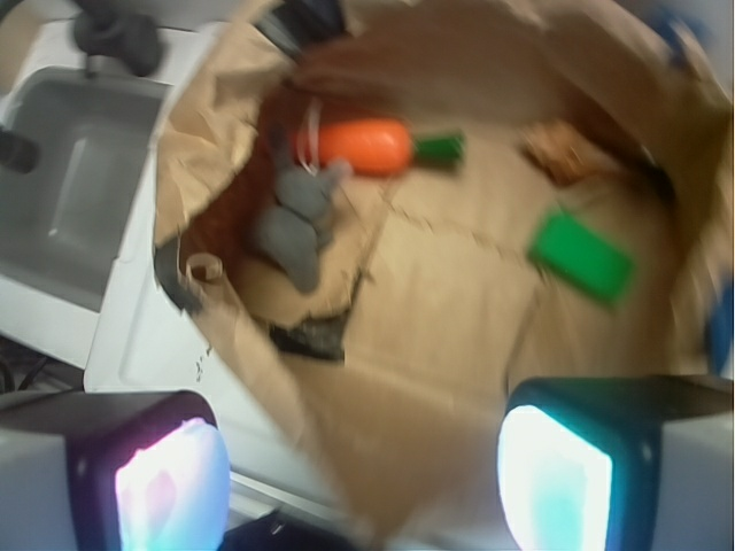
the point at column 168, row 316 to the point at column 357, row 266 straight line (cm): 14.1
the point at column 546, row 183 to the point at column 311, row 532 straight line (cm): 27.6
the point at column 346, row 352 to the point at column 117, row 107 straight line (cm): 31.6
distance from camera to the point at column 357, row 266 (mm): 246
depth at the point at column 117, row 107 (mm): 340
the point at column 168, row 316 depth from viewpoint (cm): 26.8
